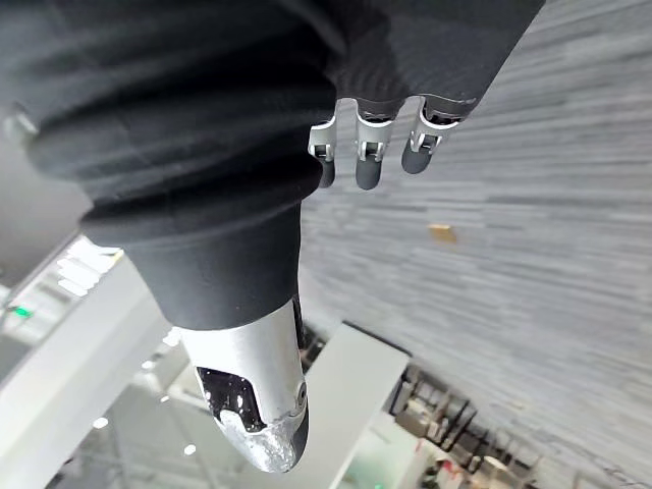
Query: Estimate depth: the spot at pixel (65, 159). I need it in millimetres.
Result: 45
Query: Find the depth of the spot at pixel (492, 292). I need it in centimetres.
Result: 143.7
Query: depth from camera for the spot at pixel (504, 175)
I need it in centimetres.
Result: 90.2
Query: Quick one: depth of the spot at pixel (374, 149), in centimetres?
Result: 18.8
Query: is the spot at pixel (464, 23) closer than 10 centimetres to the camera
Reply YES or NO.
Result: YES
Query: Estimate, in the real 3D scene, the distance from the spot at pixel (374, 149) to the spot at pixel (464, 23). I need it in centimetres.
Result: 12.7
